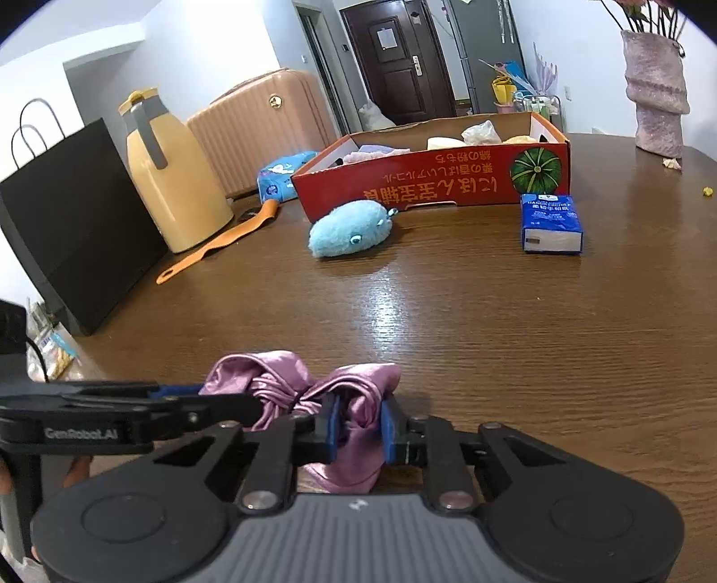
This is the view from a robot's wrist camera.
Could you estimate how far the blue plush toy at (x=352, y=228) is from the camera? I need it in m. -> Estimated at 0.311 metres.
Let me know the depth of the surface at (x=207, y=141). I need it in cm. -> 58.6 centimetres or so.
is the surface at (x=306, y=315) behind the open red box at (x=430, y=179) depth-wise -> No.
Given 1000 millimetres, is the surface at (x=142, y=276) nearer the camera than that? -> Yes.
